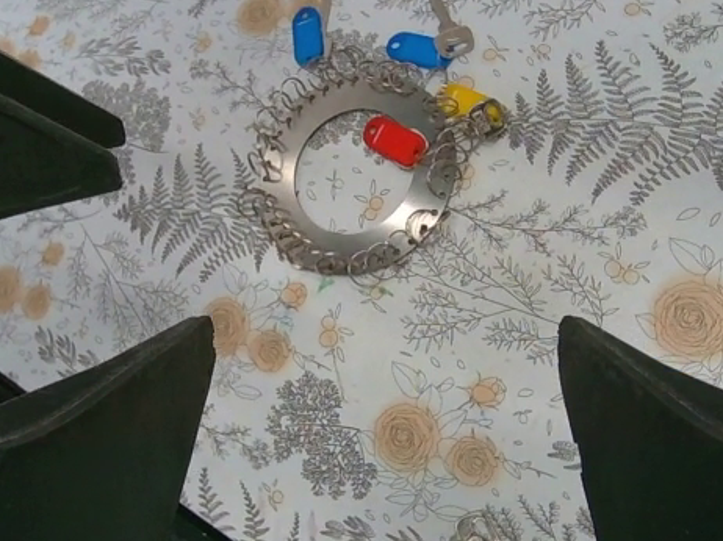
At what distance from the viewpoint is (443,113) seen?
38.8 centimetres

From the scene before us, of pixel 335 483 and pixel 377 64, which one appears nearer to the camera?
pixel 335 483

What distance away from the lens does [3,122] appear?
0.185 metres

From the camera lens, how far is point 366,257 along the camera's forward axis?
1.280ft

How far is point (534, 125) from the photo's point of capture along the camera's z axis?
0.367 meters

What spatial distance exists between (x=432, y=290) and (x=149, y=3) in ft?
1.146

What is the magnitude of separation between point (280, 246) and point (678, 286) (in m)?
0.244

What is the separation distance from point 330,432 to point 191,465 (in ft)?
0.336

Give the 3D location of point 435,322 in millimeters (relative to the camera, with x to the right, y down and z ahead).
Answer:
(45, 31, 368)

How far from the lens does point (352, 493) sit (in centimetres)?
36.7

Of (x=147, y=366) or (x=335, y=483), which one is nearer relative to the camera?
(x=147, y=366)

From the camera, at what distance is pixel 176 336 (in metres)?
0.130

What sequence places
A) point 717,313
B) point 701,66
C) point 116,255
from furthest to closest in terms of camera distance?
point 116,255, point 701,66, point 717,313

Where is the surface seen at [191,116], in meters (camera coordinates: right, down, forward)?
(-0.129, -0.117, 0.470)

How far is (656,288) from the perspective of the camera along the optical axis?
0.325 m

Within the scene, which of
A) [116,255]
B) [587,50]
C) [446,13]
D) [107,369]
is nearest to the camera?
[107,369]

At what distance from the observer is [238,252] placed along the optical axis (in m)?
0.430

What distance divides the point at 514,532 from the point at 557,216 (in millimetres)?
177

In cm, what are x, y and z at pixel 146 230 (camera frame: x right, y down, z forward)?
(-16.0, -3.0, 46.4)

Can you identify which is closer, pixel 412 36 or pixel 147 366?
pixel 147 366

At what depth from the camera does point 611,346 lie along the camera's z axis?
11.8cm

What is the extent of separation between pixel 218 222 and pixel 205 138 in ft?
0.226

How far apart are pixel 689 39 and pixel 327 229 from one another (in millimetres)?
245
